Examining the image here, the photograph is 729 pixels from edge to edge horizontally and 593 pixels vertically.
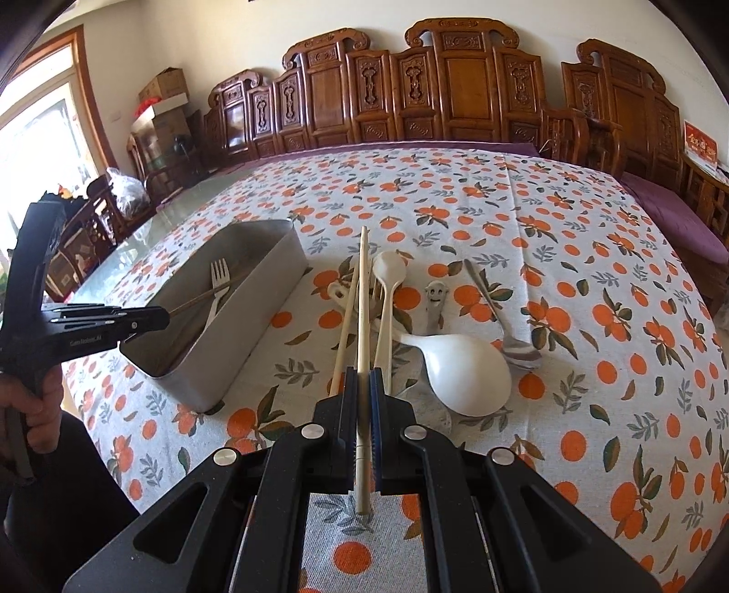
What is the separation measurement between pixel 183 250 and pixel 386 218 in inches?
14.58

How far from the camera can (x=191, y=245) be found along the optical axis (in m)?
0.441

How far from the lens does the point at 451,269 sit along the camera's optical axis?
0.862ft

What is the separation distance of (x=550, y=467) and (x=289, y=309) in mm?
252

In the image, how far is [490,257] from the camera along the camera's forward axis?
0.266 meters

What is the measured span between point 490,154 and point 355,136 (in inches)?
36.42

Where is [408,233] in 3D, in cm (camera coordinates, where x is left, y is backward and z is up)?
(-5.3, -32.2, 8.8)

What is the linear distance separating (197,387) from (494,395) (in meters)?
0.204

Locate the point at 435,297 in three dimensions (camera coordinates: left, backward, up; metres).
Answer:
(-0.063, -0.239, 0.009)

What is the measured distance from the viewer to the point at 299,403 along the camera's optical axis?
7.50 inches

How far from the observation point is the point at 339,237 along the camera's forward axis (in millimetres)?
342

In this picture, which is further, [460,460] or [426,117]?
[426,117]

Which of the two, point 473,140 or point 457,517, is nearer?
point 457,517

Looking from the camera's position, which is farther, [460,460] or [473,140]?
[473,140]

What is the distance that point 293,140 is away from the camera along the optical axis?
4.439ft

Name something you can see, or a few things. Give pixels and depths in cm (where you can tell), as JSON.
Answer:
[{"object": "orange-print tabletop", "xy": [592, 365], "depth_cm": 15.9}, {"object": "pale bamboo chopstick", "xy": [363, 292]}]

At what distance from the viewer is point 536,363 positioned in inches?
6.86

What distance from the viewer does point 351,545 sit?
0.116m
